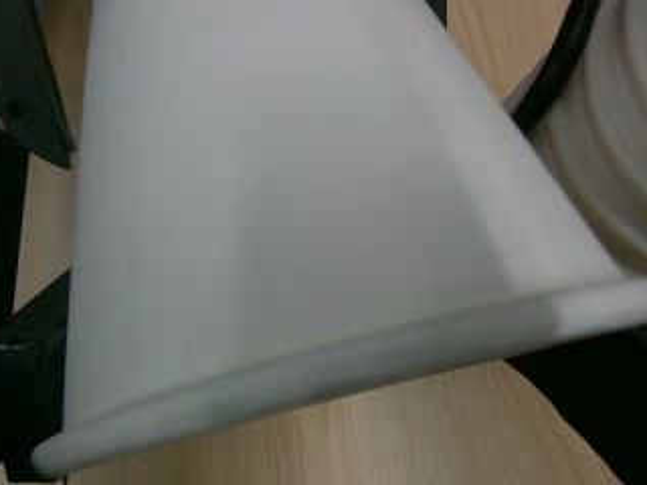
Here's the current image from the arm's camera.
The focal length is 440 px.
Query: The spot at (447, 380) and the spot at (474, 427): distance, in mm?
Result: 22
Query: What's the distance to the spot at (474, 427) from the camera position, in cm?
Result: 19.9
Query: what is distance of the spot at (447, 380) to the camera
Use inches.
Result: 8.0
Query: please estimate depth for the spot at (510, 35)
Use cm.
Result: 27.5
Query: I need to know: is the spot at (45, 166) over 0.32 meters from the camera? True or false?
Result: false
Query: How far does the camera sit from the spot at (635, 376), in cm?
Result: 6.8
